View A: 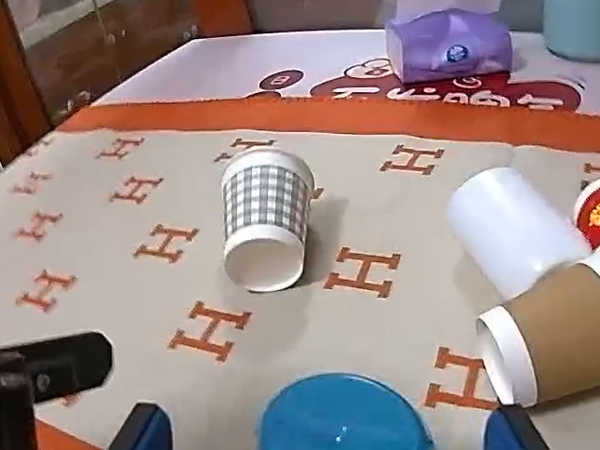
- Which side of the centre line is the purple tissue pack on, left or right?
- right
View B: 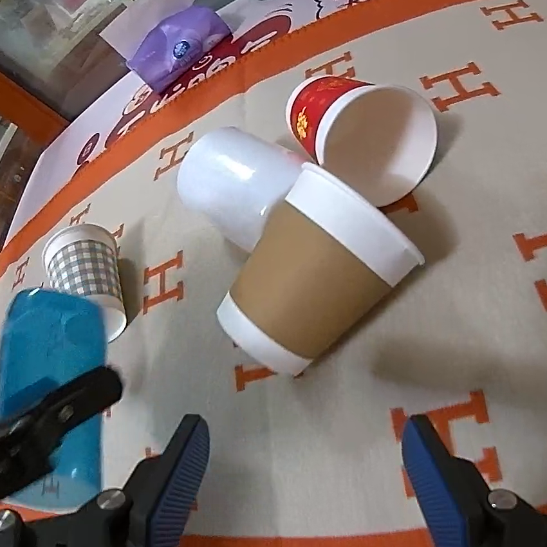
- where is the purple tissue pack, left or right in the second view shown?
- left
